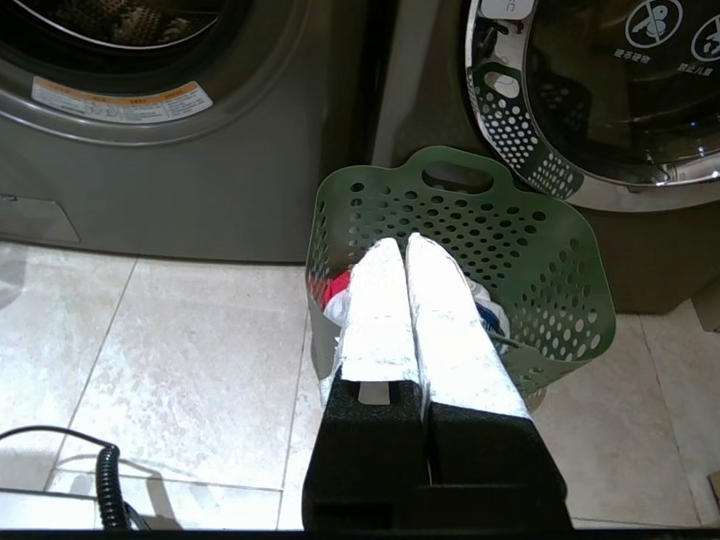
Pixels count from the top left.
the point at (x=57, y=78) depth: 659 mm
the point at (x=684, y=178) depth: 659 mm
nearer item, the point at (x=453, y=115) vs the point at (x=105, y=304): The point at (x=453, y=115)
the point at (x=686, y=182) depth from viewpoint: 658 mm
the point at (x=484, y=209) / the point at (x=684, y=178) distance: 269 mm
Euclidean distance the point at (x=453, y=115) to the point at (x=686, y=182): 335 mm
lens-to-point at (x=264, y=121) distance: 683 mm
